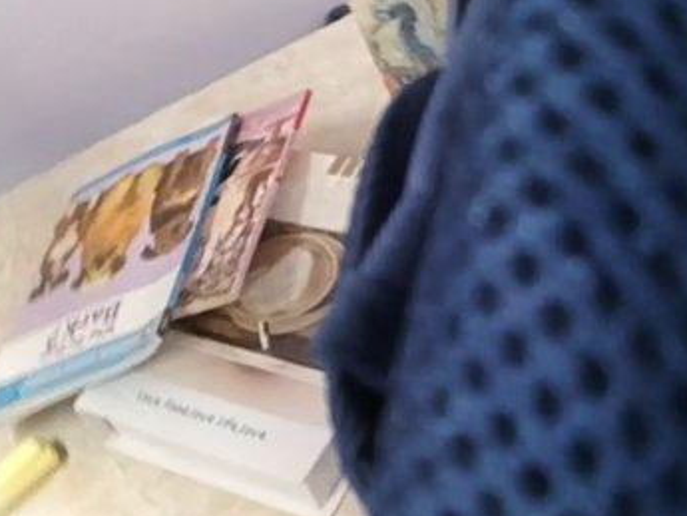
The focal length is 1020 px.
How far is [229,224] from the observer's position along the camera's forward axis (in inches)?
23.67

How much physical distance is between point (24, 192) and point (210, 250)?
0.907 ft

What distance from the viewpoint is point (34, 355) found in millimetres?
602

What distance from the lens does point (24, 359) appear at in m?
0.605

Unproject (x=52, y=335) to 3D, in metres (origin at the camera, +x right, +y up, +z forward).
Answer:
(-0.178, -0.047, 0.608)

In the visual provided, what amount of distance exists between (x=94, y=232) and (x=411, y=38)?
247mm

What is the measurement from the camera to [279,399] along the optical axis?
51.9 centimetres

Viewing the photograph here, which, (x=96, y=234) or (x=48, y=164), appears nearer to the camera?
(x=96, y=234)

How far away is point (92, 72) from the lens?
83.4 cm

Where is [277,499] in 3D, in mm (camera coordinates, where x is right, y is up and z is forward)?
(-35, -126, 524)

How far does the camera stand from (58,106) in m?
0.838

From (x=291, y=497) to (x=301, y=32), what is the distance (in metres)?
0.499

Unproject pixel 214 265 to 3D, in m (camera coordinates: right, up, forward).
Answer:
(-0.073, -0.004, 0.574)

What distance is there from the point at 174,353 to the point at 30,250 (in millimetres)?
232

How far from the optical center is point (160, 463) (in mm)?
563

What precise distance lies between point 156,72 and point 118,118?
0.169 feet

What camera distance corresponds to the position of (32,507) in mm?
567

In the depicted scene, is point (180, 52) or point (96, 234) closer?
point (96, 234)

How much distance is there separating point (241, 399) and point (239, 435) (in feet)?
0.074

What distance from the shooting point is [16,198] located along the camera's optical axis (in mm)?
792
